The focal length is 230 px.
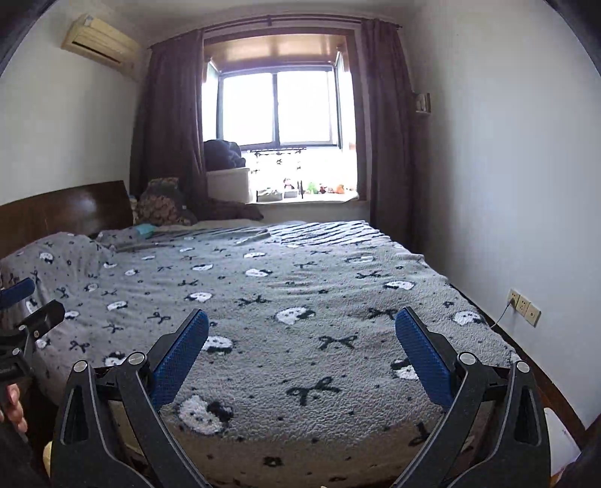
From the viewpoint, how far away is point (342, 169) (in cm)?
253.7

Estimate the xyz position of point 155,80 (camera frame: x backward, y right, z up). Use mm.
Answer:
(-1529, -1448, 1678)

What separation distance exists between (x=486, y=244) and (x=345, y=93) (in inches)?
77.44

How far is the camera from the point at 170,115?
1695mm

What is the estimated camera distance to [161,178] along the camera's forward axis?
5.925 ft

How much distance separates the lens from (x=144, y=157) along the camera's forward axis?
1734 millimetres

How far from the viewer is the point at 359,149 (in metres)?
1.879

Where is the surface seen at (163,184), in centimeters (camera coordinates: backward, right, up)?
(-173.2, -119.1, 55.3)

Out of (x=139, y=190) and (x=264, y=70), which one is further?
(x=264, y=70)

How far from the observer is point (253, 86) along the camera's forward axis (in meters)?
2.343

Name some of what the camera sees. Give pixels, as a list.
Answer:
- wall socket (524, 306)
- bed (301, 285)

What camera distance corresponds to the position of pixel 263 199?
7.711 feet

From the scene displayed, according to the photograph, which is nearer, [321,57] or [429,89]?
[429,89]

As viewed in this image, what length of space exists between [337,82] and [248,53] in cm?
112.5

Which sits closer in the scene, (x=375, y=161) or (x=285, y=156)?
(x=375, y=161)

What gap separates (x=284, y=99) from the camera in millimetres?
2415

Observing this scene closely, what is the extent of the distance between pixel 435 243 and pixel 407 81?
1.529 meters

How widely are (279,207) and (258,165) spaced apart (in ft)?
2.605
